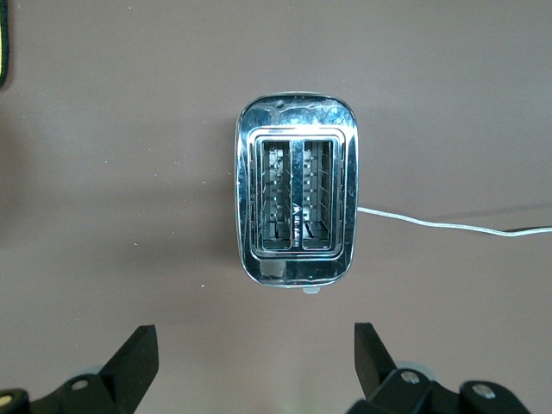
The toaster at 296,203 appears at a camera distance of 426 mm.
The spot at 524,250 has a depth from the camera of 621 mm.
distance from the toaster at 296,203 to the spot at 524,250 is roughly 489 mm
